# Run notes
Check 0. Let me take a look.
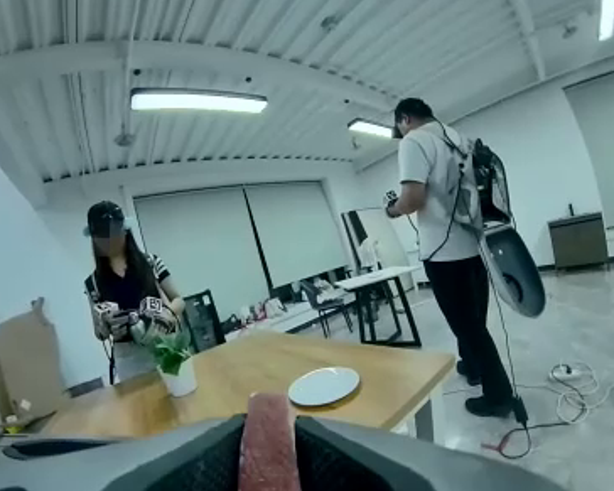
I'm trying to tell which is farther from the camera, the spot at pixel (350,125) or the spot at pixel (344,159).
The spot at pixel (344,159)
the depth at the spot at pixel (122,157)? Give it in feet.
9.0 feet
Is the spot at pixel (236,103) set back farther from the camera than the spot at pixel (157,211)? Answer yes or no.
No
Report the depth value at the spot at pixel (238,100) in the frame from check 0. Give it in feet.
7.0 feet
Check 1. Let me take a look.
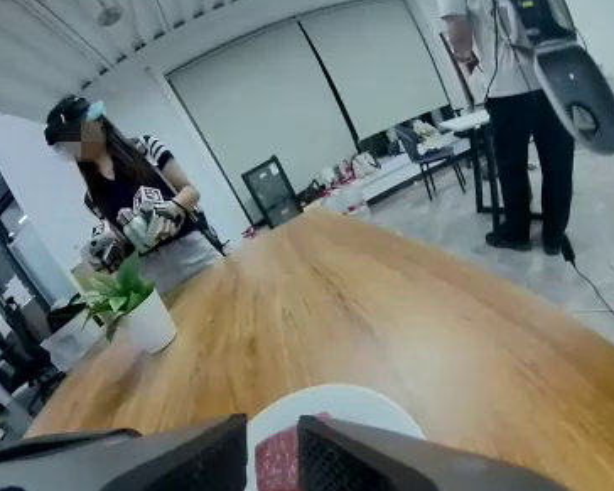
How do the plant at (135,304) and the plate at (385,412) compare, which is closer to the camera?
The plate
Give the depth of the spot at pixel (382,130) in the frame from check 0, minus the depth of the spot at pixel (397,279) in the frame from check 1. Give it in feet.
10.4 feet
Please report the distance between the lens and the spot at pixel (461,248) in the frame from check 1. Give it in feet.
5.6 feet
